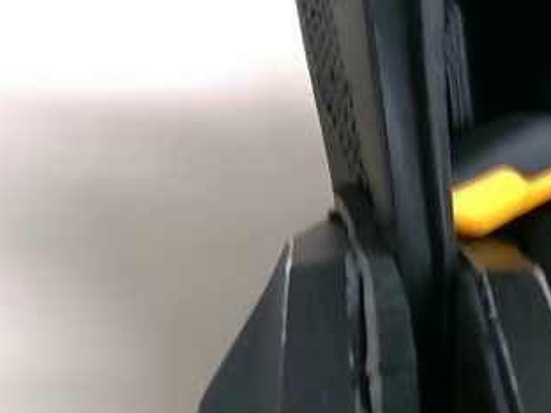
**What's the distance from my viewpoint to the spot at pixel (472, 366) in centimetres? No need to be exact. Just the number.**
6

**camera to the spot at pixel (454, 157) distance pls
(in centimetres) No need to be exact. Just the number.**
8

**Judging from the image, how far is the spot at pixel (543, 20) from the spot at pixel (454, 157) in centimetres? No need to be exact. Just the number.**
2

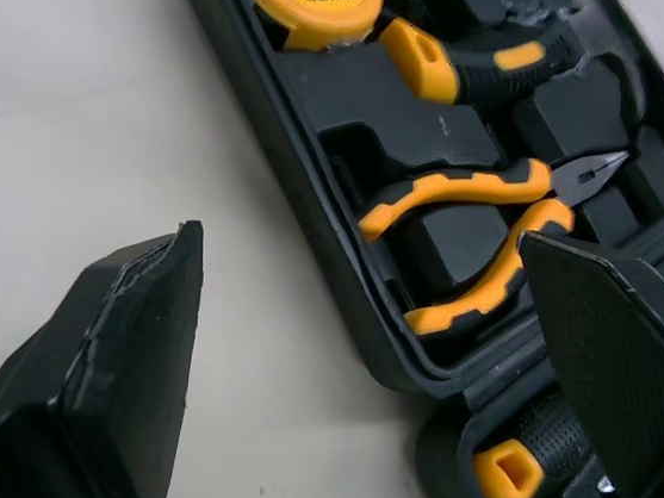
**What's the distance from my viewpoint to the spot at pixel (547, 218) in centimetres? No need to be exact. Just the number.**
17

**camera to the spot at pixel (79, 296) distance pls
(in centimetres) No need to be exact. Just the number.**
6

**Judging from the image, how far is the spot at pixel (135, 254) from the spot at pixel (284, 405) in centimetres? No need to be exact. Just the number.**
7

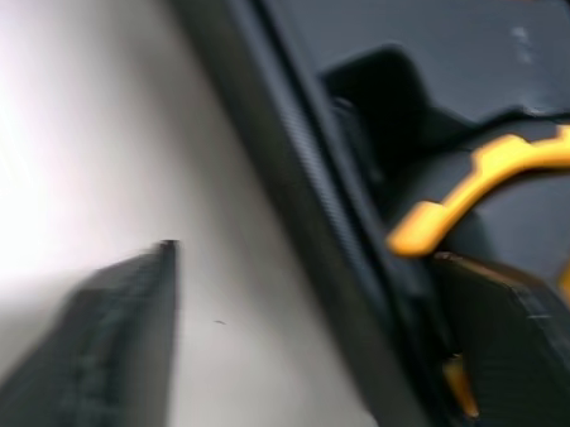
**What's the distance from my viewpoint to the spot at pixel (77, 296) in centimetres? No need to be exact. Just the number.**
8

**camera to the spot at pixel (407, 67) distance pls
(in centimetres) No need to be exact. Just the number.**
9

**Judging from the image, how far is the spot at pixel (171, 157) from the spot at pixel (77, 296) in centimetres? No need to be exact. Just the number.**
4

